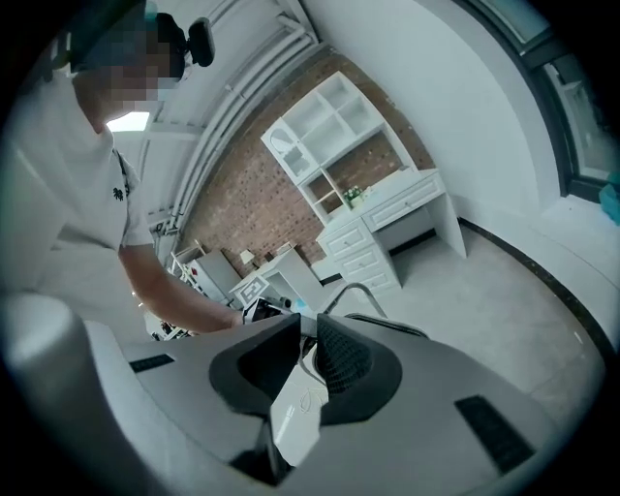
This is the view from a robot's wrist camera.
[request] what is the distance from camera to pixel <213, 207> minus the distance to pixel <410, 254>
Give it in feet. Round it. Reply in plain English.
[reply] Taking pixel <410, 254> as the reference, pixel <213, 207> is farther away by 3 feet.
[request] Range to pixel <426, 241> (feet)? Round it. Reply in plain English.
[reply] The distance from the camera to pixel <426, 241> is 4 feet.
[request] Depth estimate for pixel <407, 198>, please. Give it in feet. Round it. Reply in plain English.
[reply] The camera's distance to pixel <407, 198> comes out to 3 feet.
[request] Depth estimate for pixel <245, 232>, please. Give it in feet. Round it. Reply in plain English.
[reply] Judging by eye, pixel <245, 232> is 7 feet from the camera.
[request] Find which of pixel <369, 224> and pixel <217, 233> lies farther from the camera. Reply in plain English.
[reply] Out of pixel <369, 224> and pixel <217, 233>, the one further from the camera is pixel <217, 233>.
